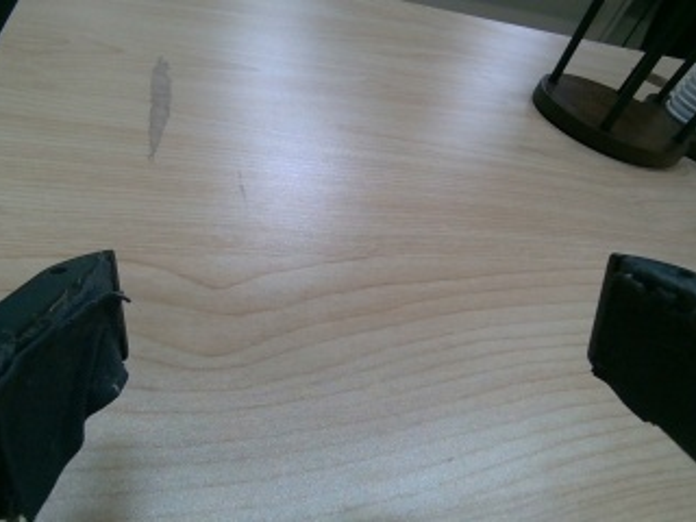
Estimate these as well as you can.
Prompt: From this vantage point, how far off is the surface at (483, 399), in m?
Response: Somewhere near 0.151 m.

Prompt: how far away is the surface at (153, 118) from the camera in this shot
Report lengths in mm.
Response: I'd say 205 mm.

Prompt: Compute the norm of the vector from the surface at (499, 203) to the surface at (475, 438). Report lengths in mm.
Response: approx 131 mm

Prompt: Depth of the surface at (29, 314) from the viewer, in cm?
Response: The depth is 6.0 cm.

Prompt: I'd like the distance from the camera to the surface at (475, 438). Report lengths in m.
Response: The depth is 0.140 m.

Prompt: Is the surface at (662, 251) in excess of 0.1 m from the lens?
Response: yes

